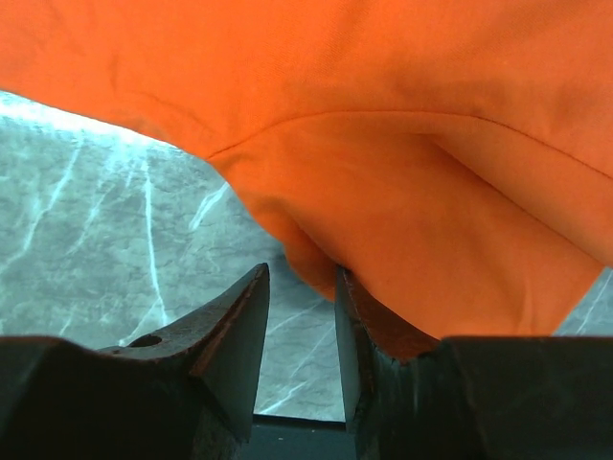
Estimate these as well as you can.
How far must the end effector move forward until its tips are level with the orange cloth at (420, 144), in centimeters? A rough figure will do.
3
